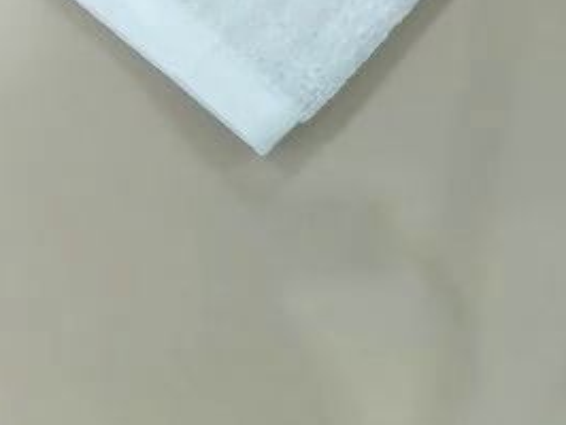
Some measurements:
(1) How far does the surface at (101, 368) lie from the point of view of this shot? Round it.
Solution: Its depth is about 0.28 m.
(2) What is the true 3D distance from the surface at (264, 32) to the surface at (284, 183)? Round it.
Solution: 0.06 m
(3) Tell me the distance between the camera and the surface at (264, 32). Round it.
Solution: 0.28 m or so.
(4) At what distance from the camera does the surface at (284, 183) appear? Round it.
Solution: 0.28 m or so.
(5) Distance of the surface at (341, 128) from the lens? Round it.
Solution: Somewhere near 0.28 m.
